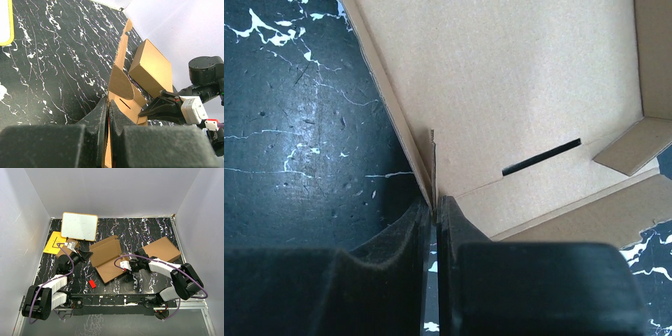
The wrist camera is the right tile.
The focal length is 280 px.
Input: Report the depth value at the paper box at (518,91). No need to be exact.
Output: 6 inches
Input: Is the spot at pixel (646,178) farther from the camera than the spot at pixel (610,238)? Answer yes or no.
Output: yes
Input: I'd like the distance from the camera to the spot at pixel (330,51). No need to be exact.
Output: 5 inches
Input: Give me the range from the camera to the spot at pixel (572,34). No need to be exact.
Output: 6 inches
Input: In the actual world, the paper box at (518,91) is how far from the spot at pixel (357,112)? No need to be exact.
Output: 3 inches
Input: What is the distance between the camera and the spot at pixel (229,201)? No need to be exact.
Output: 5 inches
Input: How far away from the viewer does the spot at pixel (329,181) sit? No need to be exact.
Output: 6 inches
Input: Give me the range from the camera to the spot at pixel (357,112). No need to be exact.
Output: 5 inches
